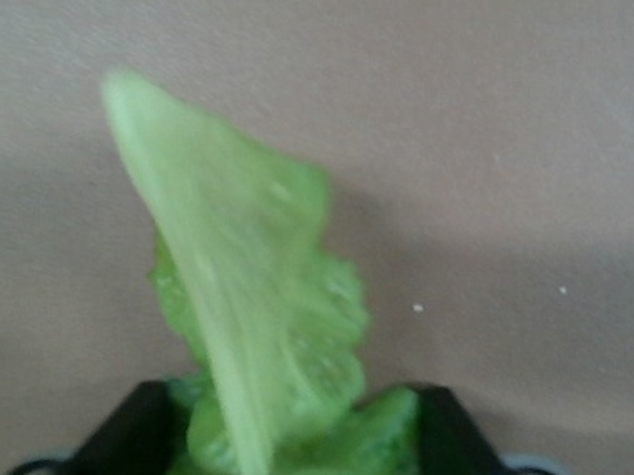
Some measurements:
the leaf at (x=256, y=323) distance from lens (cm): 11.7
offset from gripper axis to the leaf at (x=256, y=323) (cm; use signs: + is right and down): [-0.5, -3.8]
